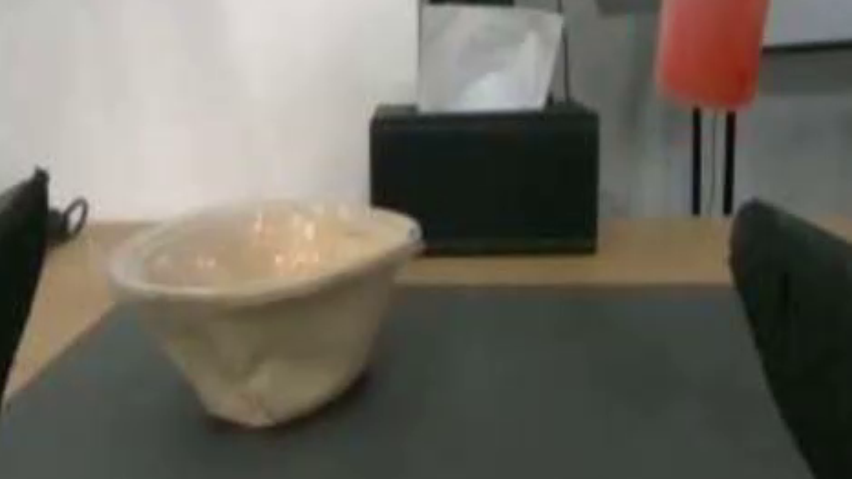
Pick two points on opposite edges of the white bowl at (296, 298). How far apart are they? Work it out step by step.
Real size ≈ 13.1 cm
Opposite edges: (162, 343), (403, 263)
Size in the image = √((403 - 162)² + (343 - 263)²) = 254 px
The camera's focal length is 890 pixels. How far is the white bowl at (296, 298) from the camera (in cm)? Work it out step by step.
Depth = focal length · real size / size in the image = 890 · 13.1 / 254 = 45.9 cm
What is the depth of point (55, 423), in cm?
49.7
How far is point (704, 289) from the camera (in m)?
0.65
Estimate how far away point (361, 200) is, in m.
0.95
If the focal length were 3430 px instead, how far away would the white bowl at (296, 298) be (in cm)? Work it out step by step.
Depth = focal length · real size / size in the image = 3430 · 13.1 / 254 = 176.9 cm
